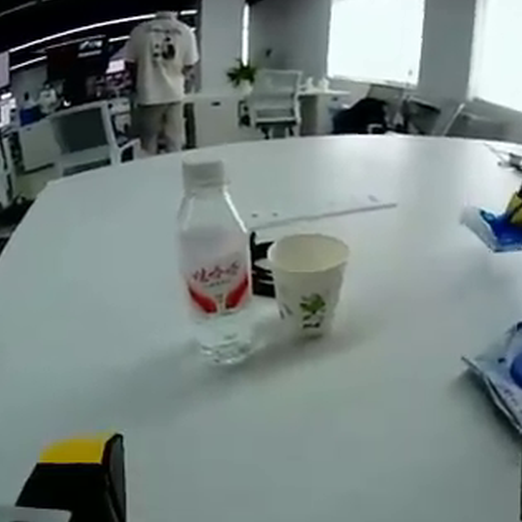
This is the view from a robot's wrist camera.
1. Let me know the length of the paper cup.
About 9.4 centimeters.
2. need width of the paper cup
Close to 5.5 centimeters.
